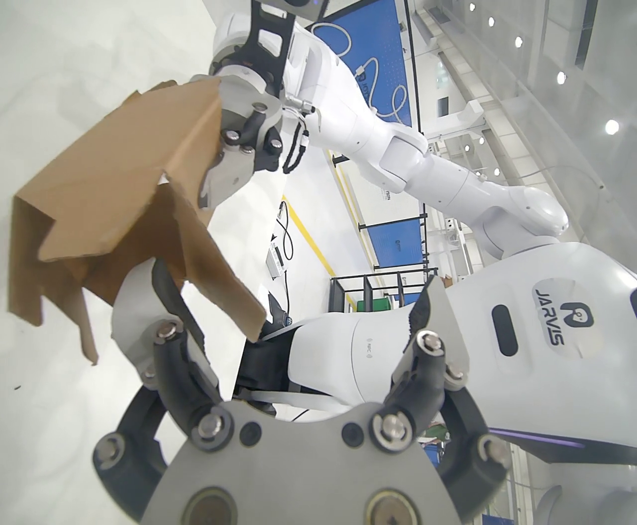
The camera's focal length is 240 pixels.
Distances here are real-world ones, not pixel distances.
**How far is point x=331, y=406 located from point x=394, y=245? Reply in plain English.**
Approximately 407.7 cm.

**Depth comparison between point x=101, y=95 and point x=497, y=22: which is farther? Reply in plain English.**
It's point x=497, y=22.

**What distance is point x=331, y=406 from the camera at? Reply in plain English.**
Close to 52.1 cm.

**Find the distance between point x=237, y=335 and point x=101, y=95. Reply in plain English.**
Just about 37.5 cm.

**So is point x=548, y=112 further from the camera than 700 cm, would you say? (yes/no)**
No

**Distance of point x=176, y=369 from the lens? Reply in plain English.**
That's 7.2 cm.

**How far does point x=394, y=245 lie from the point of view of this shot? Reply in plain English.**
I'd say 423.3 cm.

